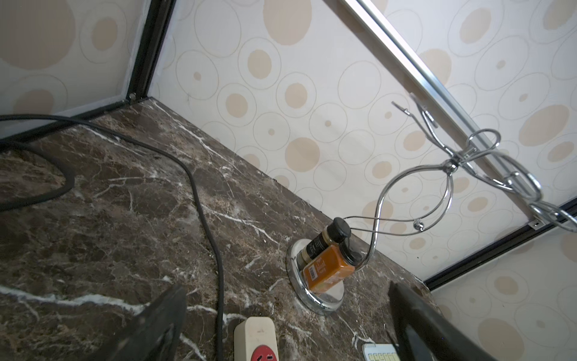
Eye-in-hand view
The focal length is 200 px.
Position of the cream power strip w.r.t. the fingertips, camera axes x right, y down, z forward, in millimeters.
(-38, 130, 155)

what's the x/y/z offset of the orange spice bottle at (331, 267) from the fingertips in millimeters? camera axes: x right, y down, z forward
(76, 85, 240)

